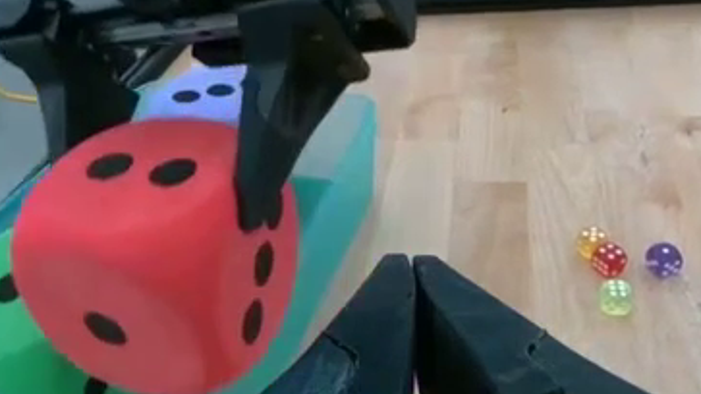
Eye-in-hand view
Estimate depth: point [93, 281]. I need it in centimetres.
20.2 centimetres
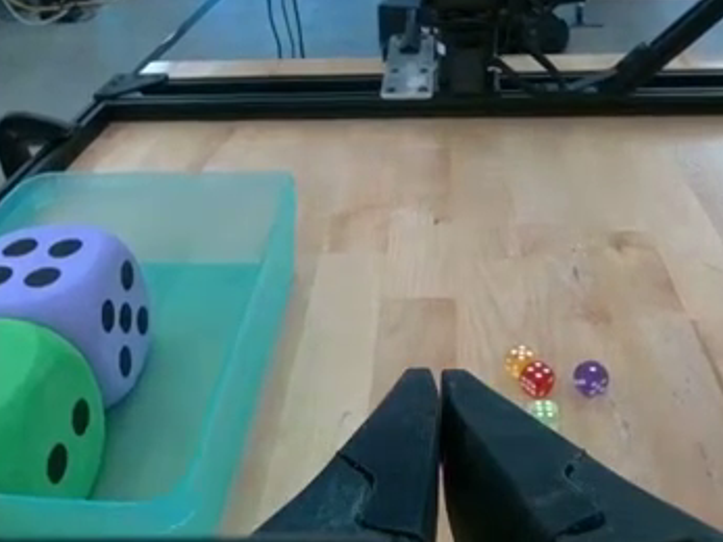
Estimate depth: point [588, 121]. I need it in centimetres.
62.4 centimetres
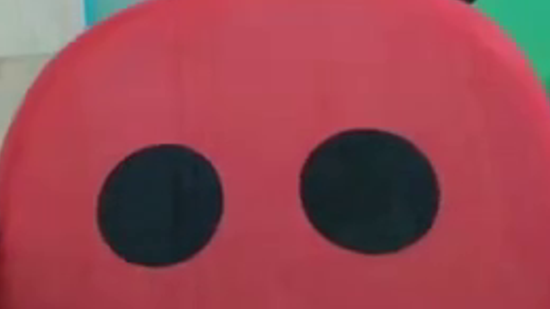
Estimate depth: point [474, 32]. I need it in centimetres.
9.6 centimetres
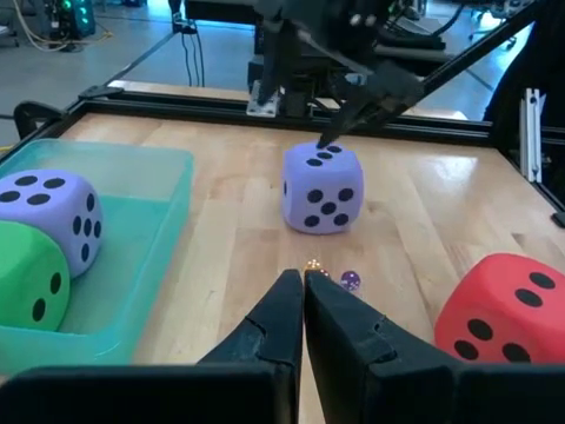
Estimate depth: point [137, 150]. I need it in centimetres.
42.8 centimetres
